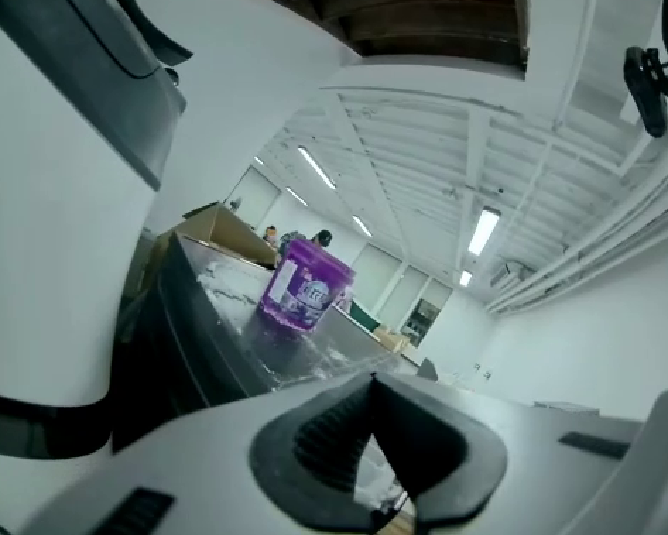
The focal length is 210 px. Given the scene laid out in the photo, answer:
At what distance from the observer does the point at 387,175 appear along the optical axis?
309.7cm

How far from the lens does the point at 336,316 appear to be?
74.0 cm

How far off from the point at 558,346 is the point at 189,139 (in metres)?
3.633

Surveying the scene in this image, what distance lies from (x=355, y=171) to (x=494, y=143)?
2406 millimetres

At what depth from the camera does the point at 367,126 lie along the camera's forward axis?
2.309 m

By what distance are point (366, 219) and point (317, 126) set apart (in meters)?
2.348

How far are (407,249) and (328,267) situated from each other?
458.9 cm

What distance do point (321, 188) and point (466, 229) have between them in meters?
3.233

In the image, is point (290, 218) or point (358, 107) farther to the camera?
point (290, 218)

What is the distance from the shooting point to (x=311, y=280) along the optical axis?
40.2 centimetres

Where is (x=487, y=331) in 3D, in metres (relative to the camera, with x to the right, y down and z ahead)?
(3.244, 1.382, 3.712)

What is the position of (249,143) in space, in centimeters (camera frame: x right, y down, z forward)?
(-59.1, -83.0, 131.0)

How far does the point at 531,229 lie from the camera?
5.954 ft

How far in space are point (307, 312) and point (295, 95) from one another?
5.267 ft

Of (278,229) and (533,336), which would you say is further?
(278,229)

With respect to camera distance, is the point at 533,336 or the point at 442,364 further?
the point at 442,364

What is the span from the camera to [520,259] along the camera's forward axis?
95.80 inches

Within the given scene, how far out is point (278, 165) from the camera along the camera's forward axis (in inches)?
177.26

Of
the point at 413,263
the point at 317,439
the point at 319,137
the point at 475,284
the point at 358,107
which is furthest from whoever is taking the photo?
the point at 413,263

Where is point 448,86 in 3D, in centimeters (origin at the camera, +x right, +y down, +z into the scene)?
(69.7, -119.9, 101.4)

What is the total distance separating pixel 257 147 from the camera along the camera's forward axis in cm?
137.3

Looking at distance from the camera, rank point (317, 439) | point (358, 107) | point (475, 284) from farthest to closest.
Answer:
point (475, 284) → point (358, 107) → point (317, 439)

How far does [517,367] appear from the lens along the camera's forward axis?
2.085 m
